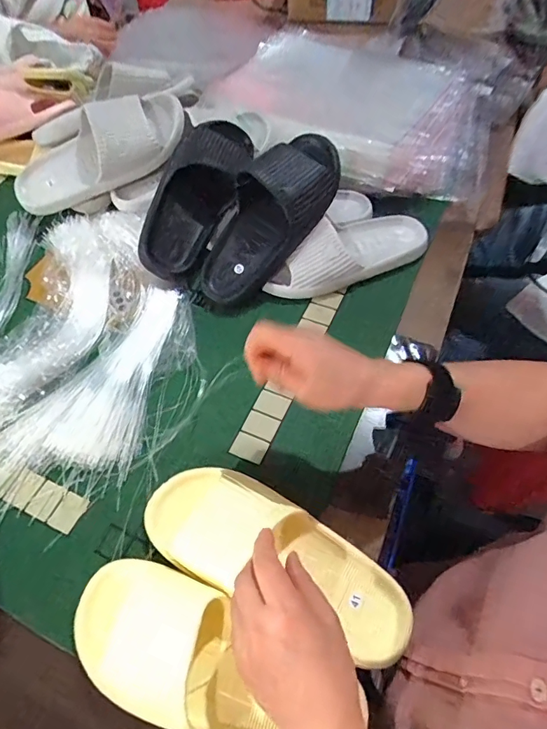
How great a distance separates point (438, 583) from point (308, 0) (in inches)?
50.44

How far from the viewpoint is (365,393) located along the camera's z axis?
1.301 feet

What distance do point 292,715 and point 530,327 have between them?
0.66 metres

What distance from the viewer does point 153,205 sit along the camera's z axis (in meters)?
0.63

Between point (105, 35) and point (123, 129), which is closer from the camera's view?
point (123, 129)

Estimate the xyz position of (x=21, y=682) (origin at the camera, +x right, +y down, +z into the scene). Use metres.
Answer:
(-0.228, 0.288, 0.405)

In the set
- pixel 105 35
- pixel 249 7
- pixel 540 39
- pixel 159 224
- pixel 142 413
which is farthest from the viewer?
pixel 249 7

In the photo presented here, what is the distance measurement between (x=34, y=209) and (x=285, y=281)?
42.8 centimetres

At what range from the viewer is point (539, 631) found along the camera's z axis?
274mm

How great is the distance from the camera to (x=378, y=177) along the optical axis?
71.1cm

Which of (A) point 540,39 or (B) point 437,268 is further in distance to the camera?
(A) point 540,39

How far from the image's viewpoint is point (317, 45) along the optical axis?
884 mm

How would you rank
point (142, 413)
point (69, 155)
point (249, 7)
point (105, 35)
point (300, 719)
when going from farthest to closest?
point (249, 7) > point (105, 35) > point (69, 155) > point (142, 413) > point (300, 719)

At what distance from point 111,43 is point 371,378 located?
1.11m

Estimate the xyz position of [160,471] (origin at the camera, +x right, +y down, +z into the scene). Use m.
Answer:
(-0.124, 0.117, 0.492)

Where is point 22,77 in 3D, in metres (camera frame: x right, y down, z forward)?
(-0.439, -0.502, 0.782)

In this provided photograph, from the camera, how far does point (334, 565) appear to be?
428 mm

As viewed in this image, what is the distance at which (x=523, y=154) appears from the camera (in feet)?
2.03

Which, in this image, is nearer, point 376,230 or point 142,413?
point 142,413

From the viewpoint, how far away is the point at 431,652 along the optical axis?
15.08 inches

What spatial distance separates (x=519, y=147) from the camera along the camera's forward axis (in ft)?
2.06

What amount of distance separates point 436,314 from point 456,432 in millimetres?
279

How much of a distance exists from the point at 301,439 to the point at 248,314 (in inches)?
8.13
